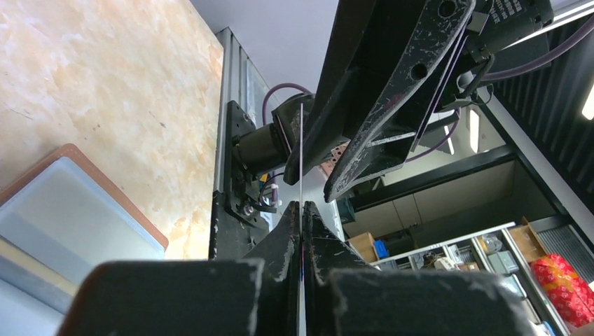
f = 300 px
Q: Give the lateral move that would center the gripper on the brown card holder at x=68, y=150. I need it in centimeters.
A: My estimate is 15.1 cm left.
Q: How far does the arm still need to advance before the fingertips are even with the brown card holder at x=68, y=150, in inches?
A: About 2.0 in along the axis.
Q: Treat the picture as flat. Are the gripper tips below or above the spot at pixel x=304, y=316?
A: In the picture, the gripper tips are above the spot at pixel x=304, y=316.
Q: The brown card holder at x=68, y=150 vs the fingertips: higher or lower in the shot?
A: The brown card holder at x=68, y=150 is higher in the shot.
